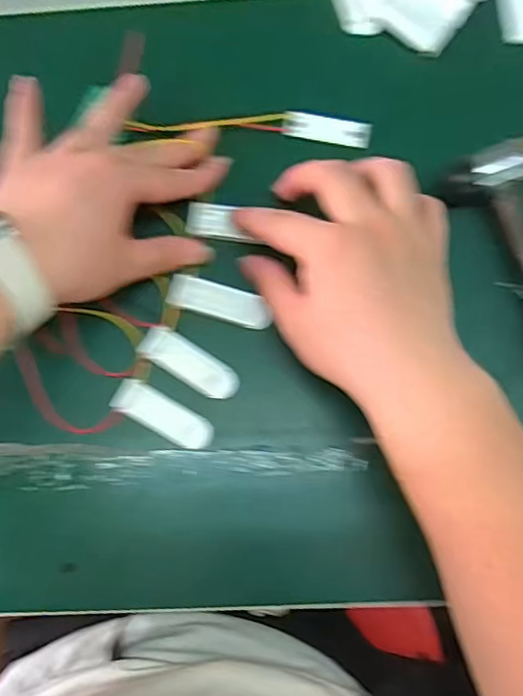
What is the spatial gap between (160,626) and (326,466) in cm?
17.1

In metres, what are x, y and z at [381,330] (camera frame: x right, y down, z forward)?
(0.059, -0.007, 0.284)

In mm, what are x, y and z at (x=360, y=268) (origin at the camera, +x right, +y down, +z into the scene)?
(49, -38, 294)

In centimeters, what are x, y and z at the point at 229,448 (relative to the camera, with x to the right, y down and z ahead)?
(-2.0, 6.3, 33.3)

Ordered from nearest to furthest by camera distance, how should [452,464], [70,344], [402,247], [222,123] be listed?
[452,464]
[402,247]
[70,344]
[222,123]

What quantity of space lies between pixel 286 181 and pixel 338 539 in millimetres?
219

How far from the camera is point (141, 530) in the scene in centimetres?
31.9

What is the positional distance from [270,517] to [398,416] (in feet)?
0.352

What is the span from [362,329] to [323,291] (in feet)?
0.097

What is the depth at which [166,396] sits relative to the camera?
13.19 inches

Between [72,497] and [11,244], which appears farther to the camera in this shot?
[72,497]

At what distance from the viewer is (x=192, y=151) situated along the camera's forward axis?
36.4cm

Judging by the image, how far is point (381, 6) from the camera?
0.401m

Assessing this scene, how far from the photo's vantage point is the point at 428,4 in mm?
399

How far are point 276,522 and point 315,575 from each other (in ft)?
0.131

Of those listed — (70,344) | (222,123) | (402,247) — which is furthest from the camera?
(222,123)

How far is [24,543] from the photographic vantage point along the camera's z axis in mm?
309

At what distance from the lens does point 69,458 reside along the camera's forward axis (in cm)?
32.7

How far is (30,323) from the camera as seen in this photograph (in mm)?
281

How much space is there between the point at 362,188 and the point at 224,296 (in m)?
0.099

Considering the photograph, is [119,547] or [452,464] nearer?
[452,464]

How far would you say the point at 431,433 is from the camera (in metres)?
0.268

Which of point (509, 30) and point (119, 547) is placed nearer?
point (119, 547)
